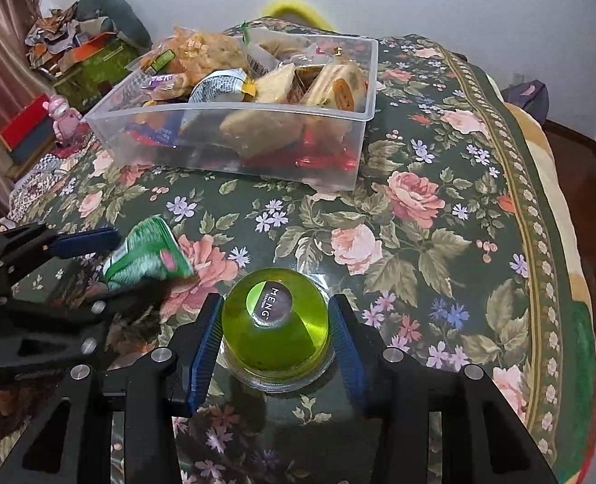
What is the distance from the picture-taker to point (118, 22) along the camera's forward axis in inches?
38.88

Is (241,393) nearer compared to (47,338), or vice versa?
(47,338)

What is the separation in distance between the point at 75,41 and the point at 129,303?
6.095ft

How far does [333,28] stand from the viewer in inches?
43.34

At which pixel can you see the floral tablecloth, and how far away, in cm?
(419, 215), 19.0 cm

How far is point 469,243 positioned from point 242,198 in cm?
17.1

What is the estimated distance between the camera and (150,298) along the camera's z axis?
0.512ft

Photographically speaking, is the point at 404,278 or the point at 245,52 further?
the point at 245,52

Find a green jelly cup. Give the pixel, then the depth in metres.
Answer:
[276,324], 0.093 metres

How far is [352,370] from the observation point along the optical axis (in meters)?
0.078

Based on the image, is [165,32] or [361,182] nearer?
[361,182]

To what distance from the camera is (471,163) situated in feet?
0.700

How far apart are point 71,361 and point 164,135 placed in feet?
0.611

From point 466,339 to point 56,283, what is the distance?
1.058 ft

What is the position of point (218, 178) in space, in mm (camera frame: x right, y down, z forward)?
(-66, -53, 224)

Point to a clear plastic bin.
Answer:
[364,115]

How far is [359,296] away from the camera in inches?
6.38

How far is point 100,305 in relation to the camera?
0.391 ft

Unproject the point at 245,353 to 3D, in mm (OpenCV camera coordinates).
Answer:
(-19, 42, 98)

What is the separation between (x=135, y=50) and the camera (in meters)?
1.217
